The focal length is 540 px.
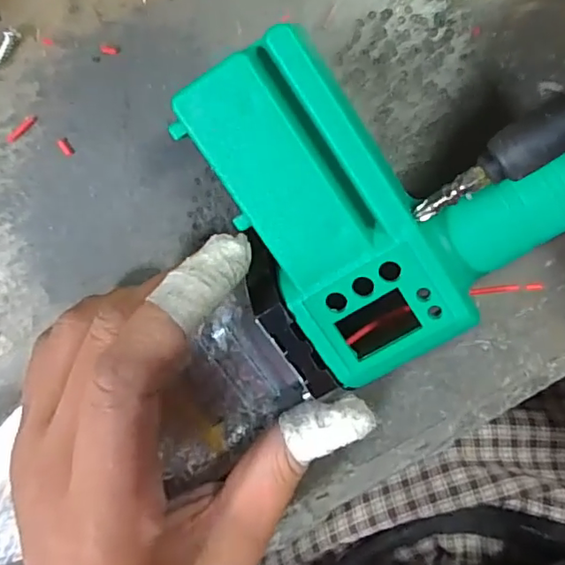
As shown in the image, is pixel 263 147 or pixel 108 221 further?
pixel 108 221

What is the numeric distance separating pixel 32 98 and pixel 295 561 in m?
0.274

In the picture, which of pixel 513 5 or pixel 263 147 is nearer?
pixel 263 147

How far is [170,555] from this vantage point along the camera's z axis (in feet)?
0.576

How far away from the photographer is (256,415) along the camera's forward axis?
0.660 feet

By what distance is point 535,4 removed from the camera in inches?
7.26

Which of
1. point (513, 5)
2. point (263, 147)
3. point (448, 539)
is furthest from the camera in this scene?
point (448, 539)

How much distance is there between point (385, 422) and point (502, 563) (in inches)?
5.56

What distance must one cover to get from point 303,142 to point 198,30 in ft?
0.253

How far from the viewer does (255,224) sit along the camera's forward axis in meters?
0.165

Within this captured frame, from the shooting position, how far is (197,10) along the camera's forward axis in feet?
0.637

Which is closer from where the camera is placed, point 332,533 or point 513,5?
point 513,5

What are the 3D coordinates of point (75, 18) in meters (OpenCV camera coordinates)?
(-0.076, -0.098, 0.197)

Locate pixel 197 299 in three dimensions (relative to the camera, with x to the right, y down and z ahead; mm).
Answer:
(-23, 4, 158)

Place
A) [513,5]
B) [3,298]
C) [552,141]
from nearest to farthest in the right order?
[552,141] → [513,5] → [3,298]

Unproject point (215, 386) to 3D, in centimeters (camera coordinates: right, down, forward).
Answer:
(-2.2, 3.5, 20.1)

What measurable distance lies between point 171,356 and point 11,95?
0.407 ft

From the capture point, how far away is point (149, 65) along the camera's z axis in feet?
0.657

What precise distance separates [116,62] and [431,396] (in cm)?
18.1

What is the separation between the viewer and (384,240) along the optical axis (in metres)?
0.162

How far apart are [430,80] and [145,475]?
16.3 centimetres

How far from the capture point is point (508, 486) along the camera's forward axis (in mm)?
301

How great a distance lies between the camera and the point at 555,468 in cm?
32.3
